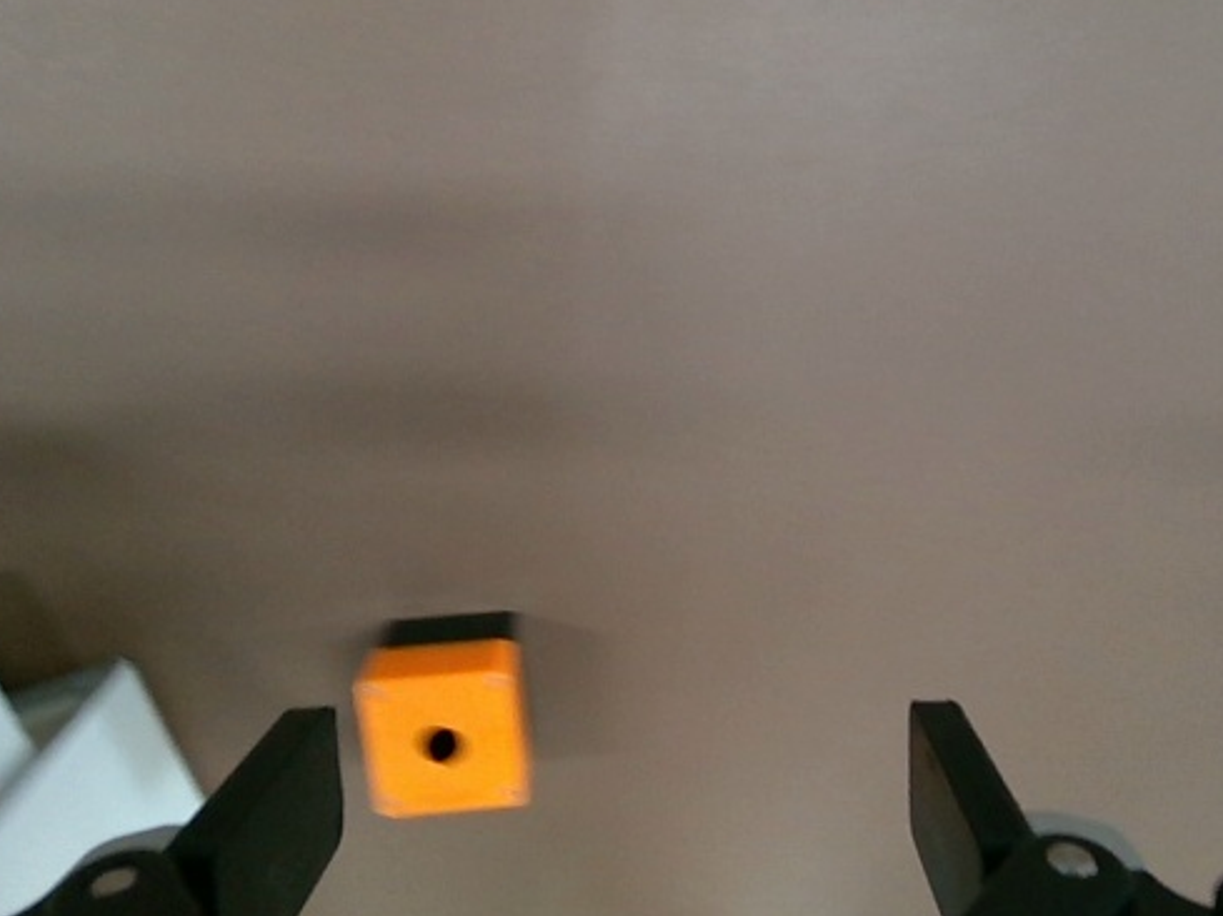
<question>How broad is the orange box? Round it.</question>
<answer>Somewhere near 3 inches.</answer>
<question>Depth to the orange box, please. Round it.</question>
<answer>About 19 inches from the camera.</answer>
